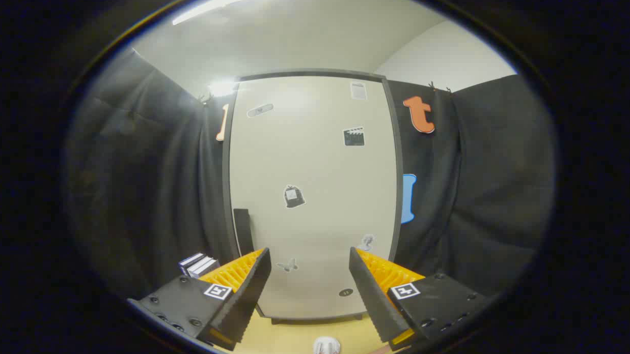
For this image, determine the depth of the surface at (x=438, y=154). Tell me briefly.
I'd say 852mm.
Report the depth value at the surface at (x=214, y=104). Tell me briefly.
Roughly 1020mm.
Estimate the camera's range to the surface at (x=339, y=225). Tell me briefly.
The camera is 324mm from the surface at (x=339, y=225).
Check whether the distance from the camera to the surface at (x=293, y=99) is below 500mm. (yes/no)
yes
